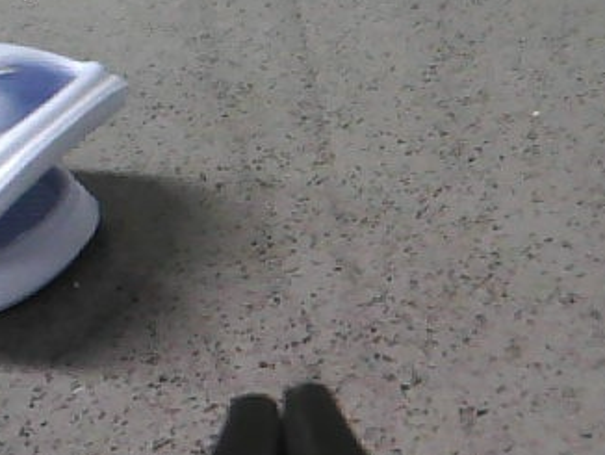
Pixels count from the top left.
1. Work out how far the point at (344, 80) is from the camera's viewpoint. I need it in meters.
Maybe 0.400 meters.
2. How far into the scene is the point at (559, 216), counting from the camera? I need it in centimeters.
It's roughly 30.1 centimeters from the lens.
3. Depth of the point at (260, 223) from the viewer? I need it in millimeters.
I'd say 333 millimeters.
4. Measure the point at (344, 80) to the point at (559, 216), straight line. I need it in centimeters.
I get 13.4 centimeters.
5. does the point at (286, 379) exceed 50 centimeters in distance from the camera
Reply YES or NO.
NO
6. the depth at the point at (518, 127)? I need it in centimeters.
I'd estimate 34.5 centimeters.
